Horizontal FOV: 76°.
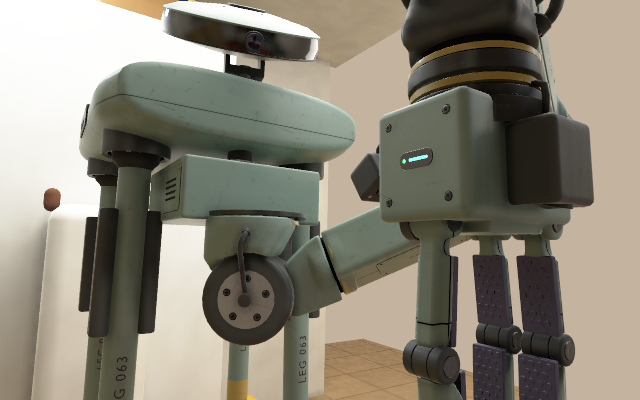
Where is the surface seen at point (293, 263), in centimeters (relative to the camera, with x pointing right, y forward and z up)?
(-3.3, 51.1, -7.9)

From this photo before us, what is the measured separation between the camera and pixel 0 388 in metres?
1.479

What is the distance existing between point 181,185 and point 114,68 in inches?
61.09

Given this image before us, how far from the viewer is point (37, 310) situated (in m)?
1.557

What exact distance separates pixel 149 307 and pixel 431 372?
49.9cm

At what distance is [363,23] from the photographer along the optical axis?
2.733 metres

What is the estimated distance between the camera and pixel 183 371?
1.828 meters

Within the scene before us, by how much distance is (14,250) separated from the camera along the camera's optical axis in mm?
1534

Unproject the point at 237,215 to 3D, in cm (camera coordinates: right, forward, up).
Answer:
(-9.8, 49.2, -1.8)

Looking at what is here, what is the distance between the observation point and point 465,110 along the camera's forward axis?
164mm

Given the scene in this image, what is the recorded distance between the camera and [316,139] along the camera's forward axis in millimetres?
631

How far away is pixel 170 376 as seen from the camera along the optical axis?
1.797m

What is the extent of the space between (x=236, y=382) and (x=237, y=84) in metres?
0.626

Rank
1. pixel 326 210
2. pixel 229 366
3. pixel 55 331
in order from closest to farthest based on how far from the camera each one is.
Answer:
pixel 229 366, pixel 55 331, pixel 326 210

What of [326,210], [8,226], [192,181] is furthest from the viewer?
[326,210]

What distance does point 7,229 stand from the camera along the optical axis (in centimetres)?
152.7

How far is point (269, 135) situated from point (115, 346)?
34.8 cm

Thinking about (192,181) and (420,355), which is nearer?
(420,355)

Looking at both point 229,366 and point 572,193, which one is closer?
point 572,193

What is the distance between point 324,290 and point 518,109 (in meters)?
0.371

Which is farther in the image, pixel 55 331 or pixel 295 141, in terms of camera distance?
pixel 55 331

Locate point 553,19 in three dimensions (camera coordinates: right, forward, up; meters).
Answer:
(0.109, 0.192, 0.084)

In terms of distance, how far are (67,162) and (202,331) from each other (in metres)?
0.919
